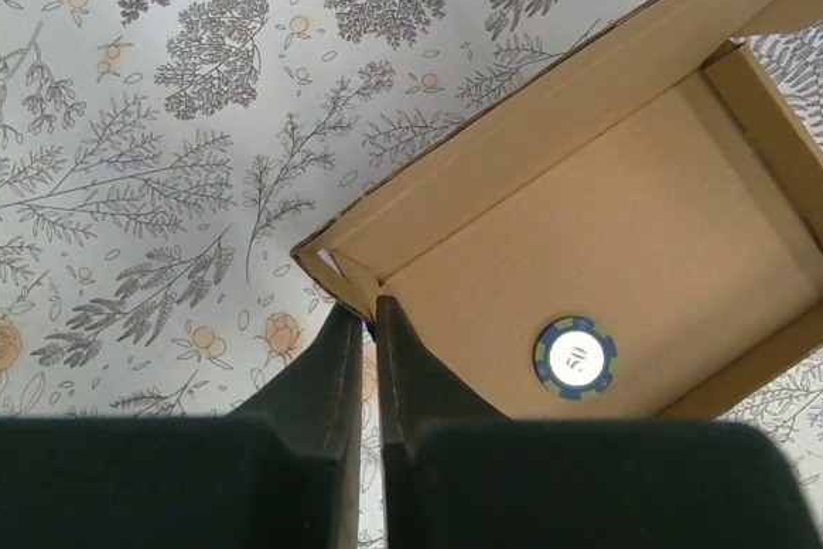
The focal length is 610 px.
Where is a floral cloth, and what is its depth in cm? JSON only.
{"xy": [183, 53], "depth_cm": 30.8}
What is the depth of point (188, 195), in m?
0.304
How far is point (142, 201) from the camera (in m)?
0.303
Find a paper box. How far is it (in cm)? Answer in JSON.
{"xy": [632, 201], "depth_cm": 29.3}
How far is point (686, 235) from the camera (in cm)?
29.2
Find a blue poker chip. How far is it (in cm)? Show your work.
Position in the image: (573, 348)
Opposite edges: (546, 329), (605, 388)
Size in the image = √((605 - 546)² + (388 - 329)²) = 83 px
Physical size ≈ 4.0 cm
Distance = focal length · physical size / size in the image = 610 · 4.0 / 83 = 29.4 cm
